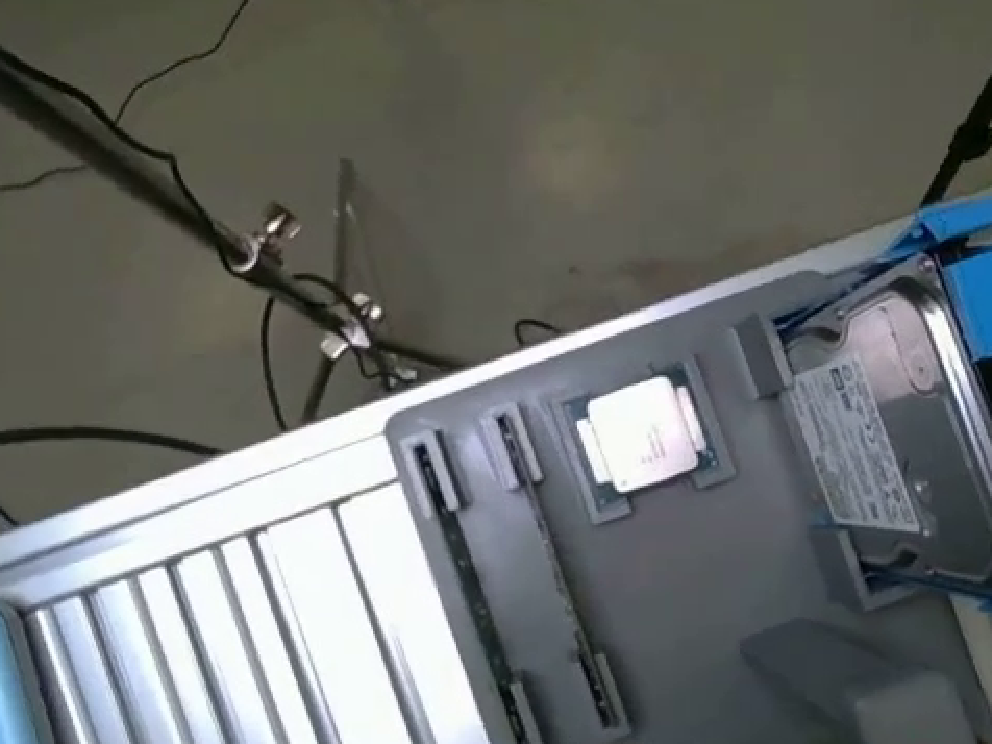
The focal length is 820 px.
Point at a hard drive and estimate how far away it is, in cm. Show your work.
Location: (884, 403)
Edge pixels: (848, 294), (949, 588)
Size in the image = √((949 − 848)² + (588 − 294)²) = 311 px
True size ≈ 10.0 cm
Distance = focal length × true size ÷ size in the image = 820 × 10.0 ÷ 311 = 26.4 cm
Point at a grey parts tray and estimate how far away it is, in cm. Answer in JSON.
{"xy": [680, 567], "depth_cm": 35.7}
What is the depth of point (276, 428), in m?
1.220
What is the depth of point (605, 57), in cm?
125.5
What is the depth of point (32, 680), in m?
0.345
